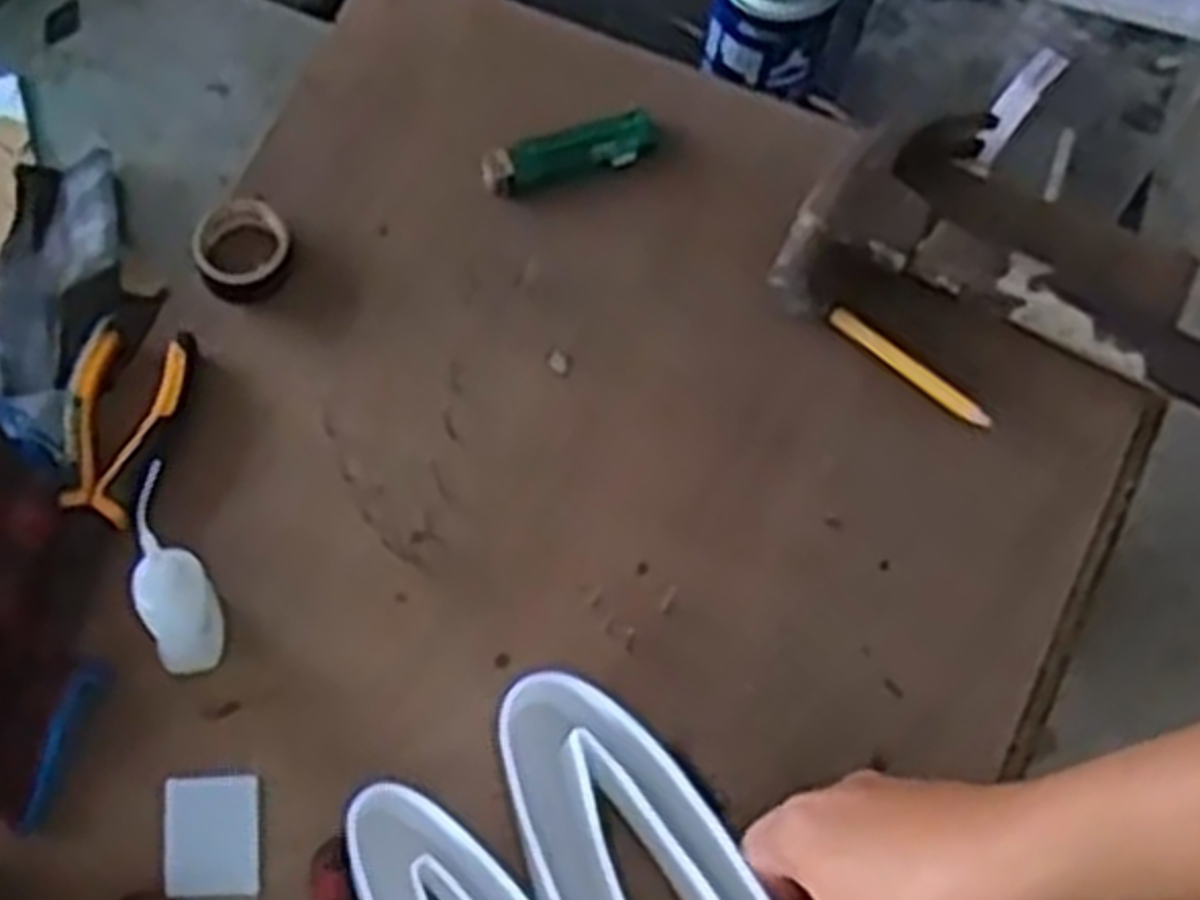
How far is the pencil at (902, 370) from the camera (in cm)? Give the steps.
Edge pixels: (829, 311), (990, 428)
True span across the view ~ 8.8 cm
Span in the image = sqrt((990 - 829)**2 + (428 - 311)**2) = 199 px
Focal length ~ 1600 px
Depth = focal length * true span / span in the image = 1600 * 8.8 / 199 = 70.8 cm
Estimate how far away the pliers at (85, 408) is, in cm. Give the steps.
Edge pixels: (186, 333), (106, 523)
True span across the view ~ 9.2 cm
Span in the image = sqrt((186 - 106)**2 + (523 - 333)**2) = 206 px
Depth = focal length * true span / span in the image = 1600 * 9.2 / 206 = 71.5 cm
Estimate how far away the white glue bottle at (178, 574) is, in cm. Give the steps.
Edge pixels: (143, 478), (221, 663)
True span across the view ~ 8.1 cm
Span in the image = sqrt((221 - 143)**2 + (663 - 478)**2) = 201 px
Depth = focal length * true span / span in the image = 1600 * 8.1 / 201 = 64.5 cm
